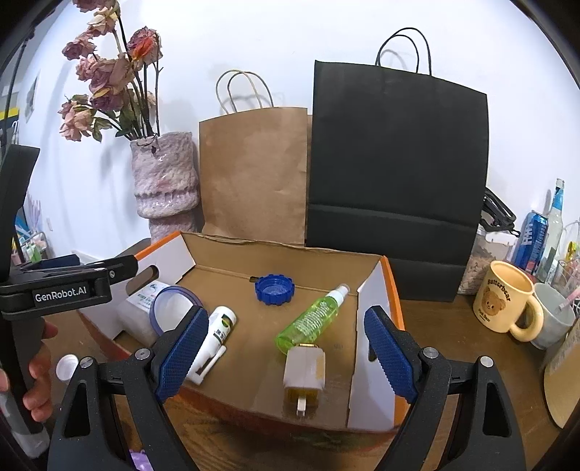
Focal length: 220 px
Find the true width of the green bottle. Roughly is fine. Reply in plain English.
=> 3 centimetres, roughly.
What is the distance between the camera and the black bag? Roughly is fine. Reply in plain English.
=> It's about 24 centimetres away.
